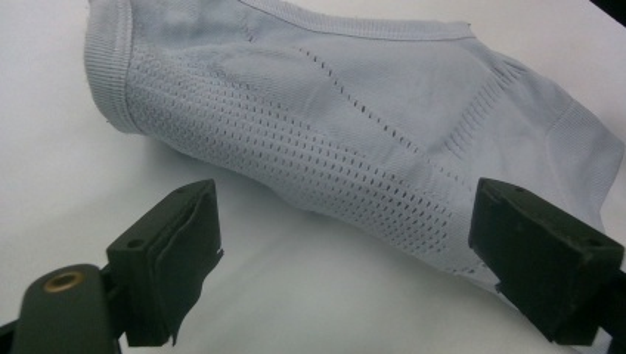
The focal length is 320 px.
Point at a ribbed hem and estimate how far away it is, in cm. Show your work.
Location: (109, 28)
Endpoints: (86, 68), (127, 65)
Apparent size = sqrt((127 - 86)^2 + (68 - 65)^2) = 41 px
Actual size ≈ 1.5 cm
Depth = focal length * actual size / apparent size = 320 * 1.5 / 41 = 11.7 cm
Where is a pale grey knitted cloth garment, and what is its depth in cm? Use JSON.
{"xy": [366, 112], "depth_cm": 13.7}
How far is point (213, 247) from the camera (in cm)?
8.9
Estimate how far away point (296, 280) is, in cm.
15.6
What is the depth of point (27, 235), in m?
0.139
